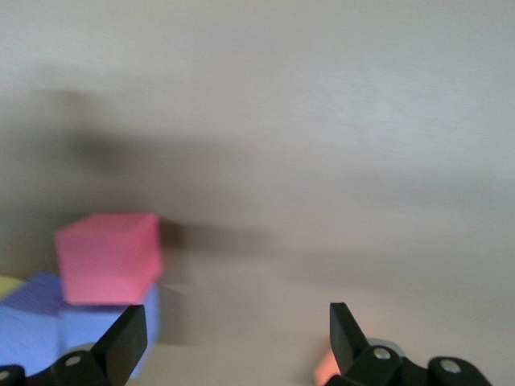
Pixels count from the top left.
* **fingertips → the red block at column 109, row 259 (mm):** 135
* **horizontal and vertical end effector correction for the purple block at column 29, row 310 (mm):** left 177; down 45
